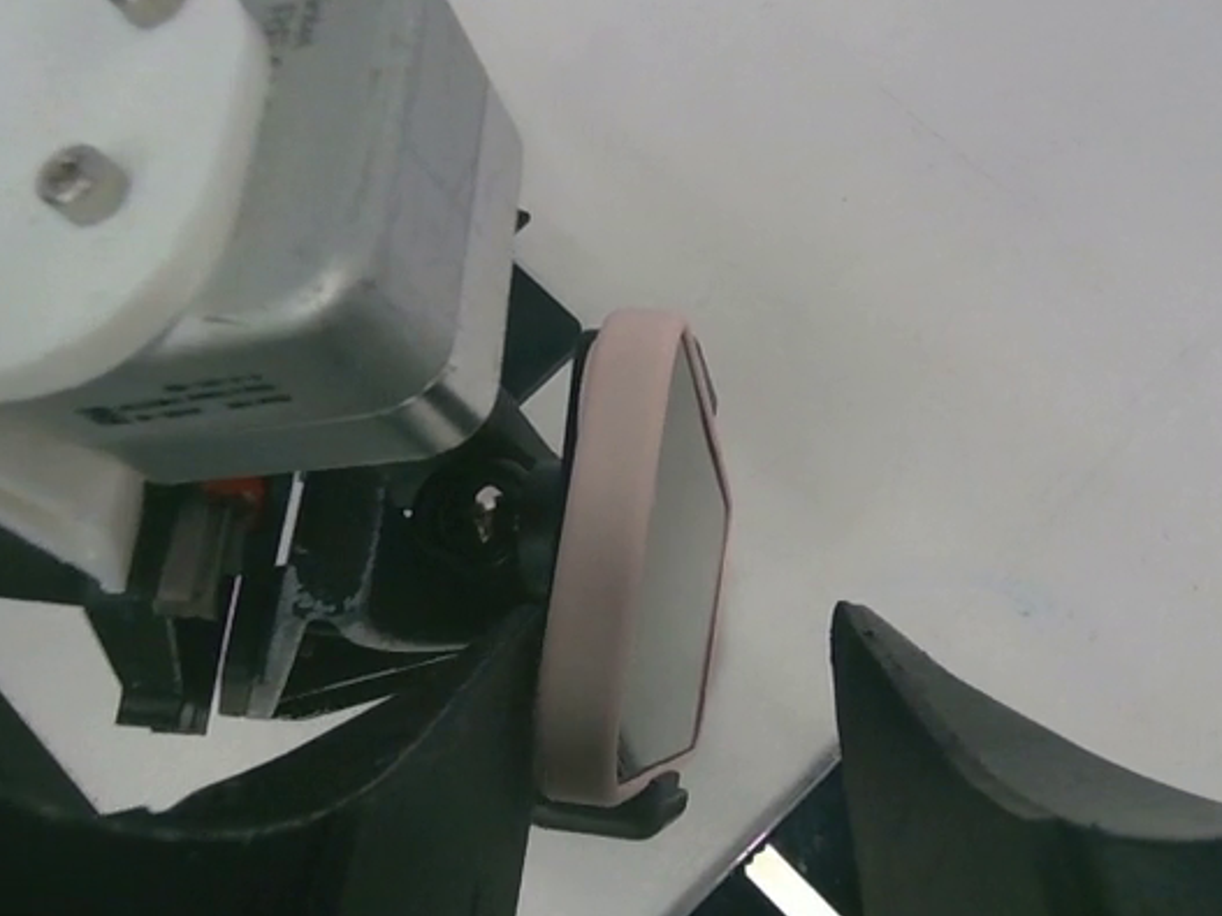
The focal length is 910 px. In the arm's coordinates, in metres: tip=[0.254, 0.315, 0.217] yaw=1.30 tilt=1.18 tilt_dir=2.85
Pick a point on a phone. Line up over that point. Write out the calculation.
Phone: at (645, 513)
Going straight down, the gripper lands at: (677, 722)
Gap right in the image ≈ -0.007 m
Gap up in the image ≈ 0.011 m
Image right, in the arm's axes = (cos(yaw), sin(yaw)) = (cos(1.30), sin(1.30)) = (0.267, 0.964)
Image up, in the arm's axes = (-sin(yaw), cos(yaw)) = (-0.964, 0.267)
Move = gap right × image right + gap up × image up = -0.007 × (0.267, 0.964) + 0.011 × (-0.964, 0.267) = (-0.012, -0.004) m
Goal = tip + move = (0.254, 0.315) + (-0.012, -0.004) = (0.242, 0.311) m
Distance to move = √((-0.012)² + (-0.004)²) = 0.013 m
Lined up to begin with (within 0.02 m)? 0.013 < 0.02, so yes
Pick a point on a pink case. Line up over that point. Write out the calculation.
Pink case: at (636, 355)
Going straight down, the gripper lands at: (677, 722)
Gap right in the image ≈ -0.009 m
Gap up in the image ≈ 0.035 m
Image right, in the arm's axes = (cos(yaw), sin(yaw)) = (cos(1.30), sin(1.30)) = (0.267, 0.964)
Image up, in the arm's axes = (-sin(yaw), cos(yaw)) = (-0.964, 0.267)
Move = gap right × image right + gap up × image up = -0.009 × (0.267, 0.964) + 0.035 × (-0.964, 0.267) = (-0.036, 0.001) m
Goal = tip + move = (0.254, 0.315) + (-0.036, 0.001) = (0.218, 0.316) m
Distance to move = √((-0.036)² + 0.001²) = 0.036 m
Lined up to begin with (within 0.02 m)? 0.036 ≥ 0.02, so no
